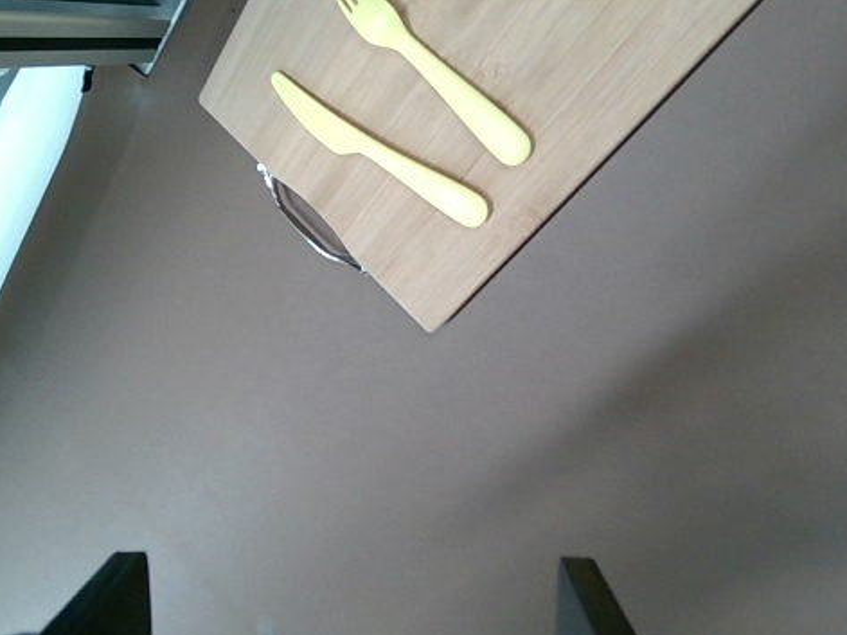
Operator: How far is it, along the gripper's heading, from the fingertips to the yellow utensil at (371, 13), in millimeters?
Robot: 279 millimeters
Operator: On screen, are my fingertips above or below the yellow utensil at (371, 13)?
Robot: below
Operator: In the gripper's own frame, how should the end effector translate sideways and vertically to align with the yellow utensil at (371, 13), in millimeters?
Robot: 7 millimeters to the left and 212 millimeters up
